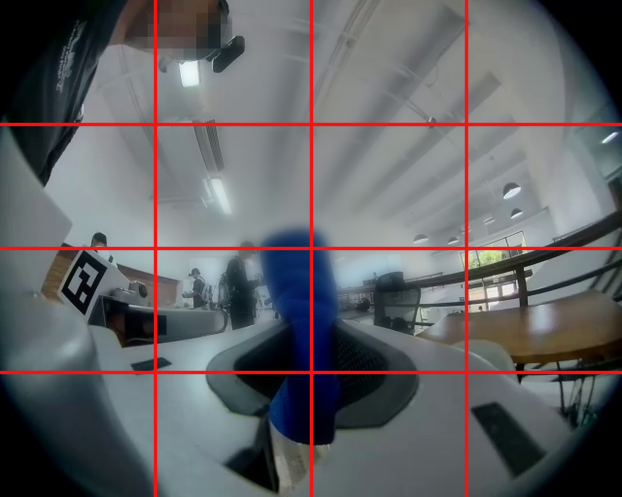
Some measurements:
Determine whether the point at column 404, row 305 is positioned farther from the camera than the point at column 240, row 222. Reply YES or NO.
NO
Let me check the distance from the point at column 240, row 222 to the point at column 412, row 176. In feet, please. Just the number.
16.6
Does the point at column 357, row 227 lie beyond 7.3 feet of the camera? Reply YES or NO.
YES
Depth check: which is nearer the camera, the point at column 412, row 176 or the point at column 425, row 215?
point at column 412, row 176
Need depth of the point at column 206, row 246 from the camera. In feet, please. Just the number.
12.2
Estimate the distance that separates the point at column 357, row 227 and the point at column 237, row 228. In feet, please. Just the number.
13.2
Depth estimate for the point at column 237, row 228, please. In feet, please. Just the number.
13.4
